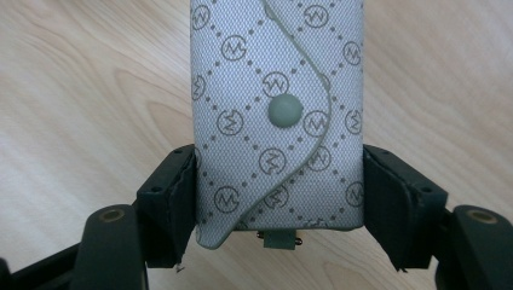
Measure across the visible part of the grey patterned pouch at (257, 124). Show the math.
Actual size: about 5.0 cm
Edges: (195, 124), (361, 124)
Size in the image = 361 - 195 = 166 px
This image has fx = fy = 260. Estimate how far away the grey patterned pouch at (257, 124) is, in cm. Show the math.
Depth = focal length * actual size / size in the image = 260 * 5.0 / 166 = 7.8 cm
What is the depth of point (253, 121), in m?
0.075
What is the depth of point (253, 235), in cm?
16.2
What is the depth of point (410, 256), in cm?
6.8
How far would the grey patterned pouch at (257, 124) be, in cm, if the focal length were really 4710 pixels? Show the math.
Depth = focal length * actual size / size in the image = 4710 * 5.0 / 166 = 141.9 cm
